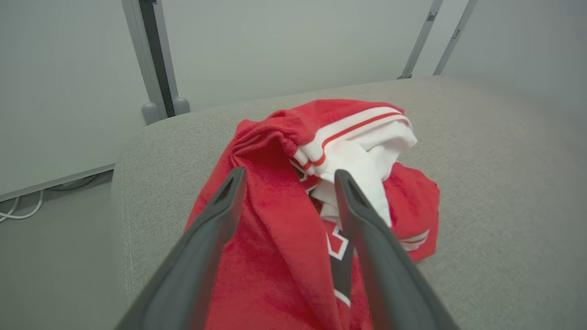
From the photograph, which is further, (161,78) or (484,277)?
(161,78)

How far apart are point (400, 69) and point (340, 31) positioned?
48.9 centimetres

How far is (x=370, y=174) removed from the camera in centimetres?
14.0

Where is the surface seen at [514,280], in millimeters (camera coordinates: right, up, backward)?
(213, -111, -199)

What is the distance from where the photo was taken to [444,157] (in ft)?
1.054

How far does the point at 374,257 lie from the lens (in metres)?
0.066

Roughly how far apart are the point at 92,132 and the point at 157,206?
19.66 inches

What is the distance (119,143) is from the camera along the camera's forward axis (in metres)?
0.610

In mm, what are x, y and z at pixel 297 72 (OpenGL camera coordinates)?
(22, 322, -786)

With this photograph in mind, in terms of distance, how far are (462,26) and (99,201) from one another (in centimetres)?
145.5

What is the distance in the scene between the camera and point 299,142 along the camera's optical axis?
12.4 centimetres

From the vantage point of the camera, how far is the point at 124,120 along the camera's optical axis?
0.584 metres

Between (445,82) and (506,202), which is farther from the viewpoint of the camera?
(445,82)

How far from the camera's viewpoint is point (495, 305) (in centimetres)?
18.2

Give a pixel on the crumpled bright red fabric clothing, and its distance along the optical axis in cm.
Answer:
(275, 238), 11.4 cm

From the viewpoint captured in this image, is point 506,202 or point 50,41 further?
point 50,41

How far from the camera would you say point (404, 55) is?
3.390 ft

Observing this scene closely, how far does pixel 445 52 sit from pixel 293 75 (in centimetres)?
73.6
